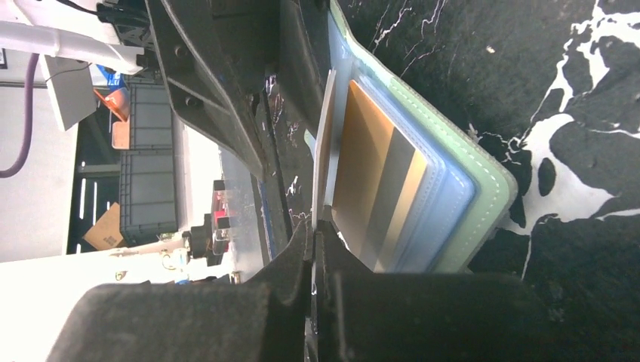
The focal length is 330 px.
Question: What's the distance from my viewpoint to the surface at column 275, row 201 in inches?
Answer: 15.2

Question: How far back from the lens is the surface at column 409, row 180 in inches?
Answer: 4.3

Question: Work out how far the surface at column 46, row 237 is from the camera's viewpoint. In inches, please.
Answer: 88.1

Question: Given the surface at column 74, row 18 and the surface at column 146, row 142, return the one farther from the camera.
Answer: surface at column 146, row 142

Question: Along the viewing direction, how far away is the surface at column 509, row 102 in inches?
Answer: 3.8

Question: What depth would a depth sensor at the camera report for the surface at column 129, row 144 in inches?
Answer: 93.9

